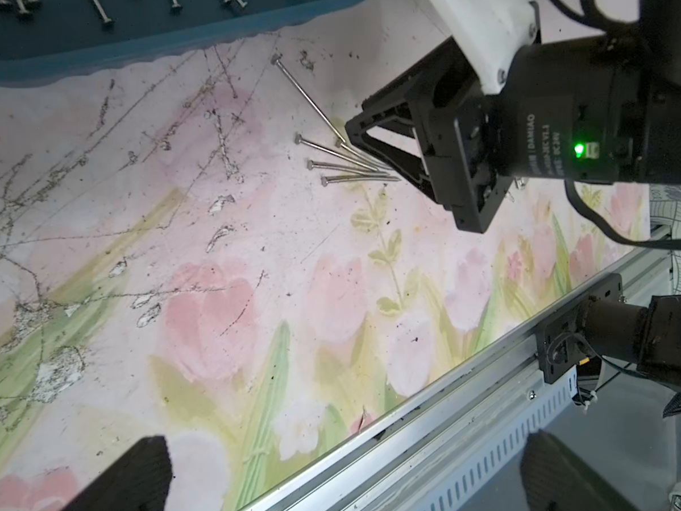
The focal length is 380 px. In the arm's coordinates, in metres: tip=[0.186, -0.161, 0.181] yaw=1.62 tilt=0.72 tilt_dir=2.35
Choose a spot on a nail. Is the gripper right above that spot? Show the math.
Nail: at (108, 23)
Where the gripper would land: (197, 325)
Error right in the image ≈ -0.045 m
Error up in the image ≈ 0.155 m
Image right, in the arm's axes = (cos(yaw), sin(yaw)) = (cos(1.62), sin(1.62)) = (-0.049, 0.999)
Image up, in the arm's axes = (-sin(yaw), cos(yaw)) = (-0.999, -0.049)
Move = error right × image right + error up × image up = -0.045 × (-0.049, 0.999) + 0.155 × (-0.999, -0.049) = (-0.153, -0.053) m
Target = tip + move = (0.186, -0.161) + (-0.153, -0.053) = (0.033, -0.214) m
Distance to move = √((-0.153)² + (-0.053)²) = 0.162 m
Lined up (within 0.02 m)? 0.162 ≥ 0.02, so no
